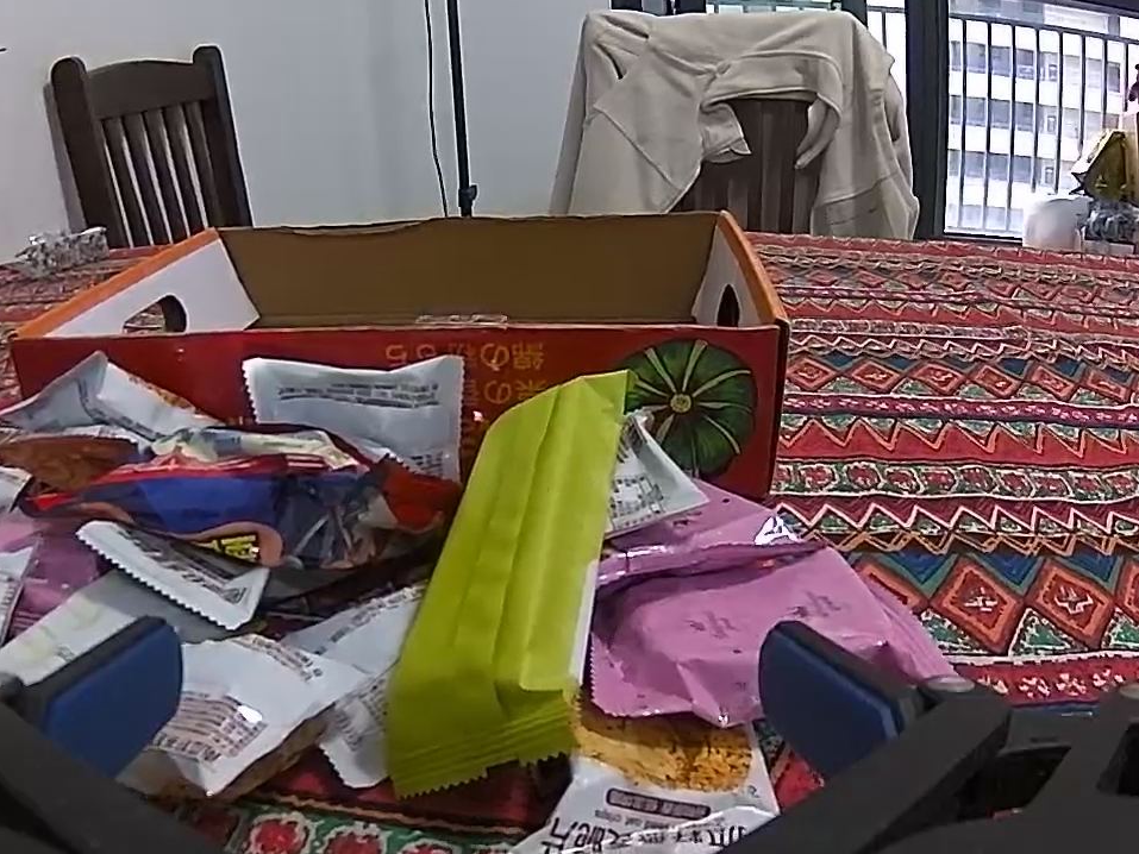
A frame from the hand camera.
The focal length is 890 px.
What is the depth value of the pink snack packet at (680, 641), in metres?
0.223 m
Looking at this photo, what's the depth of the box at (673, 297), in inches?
20.7 in
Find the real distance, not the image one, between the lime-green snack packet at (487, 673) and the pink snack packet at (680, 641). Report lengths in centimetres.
6.0 cm
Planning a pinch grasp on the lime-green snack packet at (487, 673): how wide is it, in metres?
0.041 m
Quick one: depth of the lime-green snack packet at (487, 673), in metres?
0.191 m
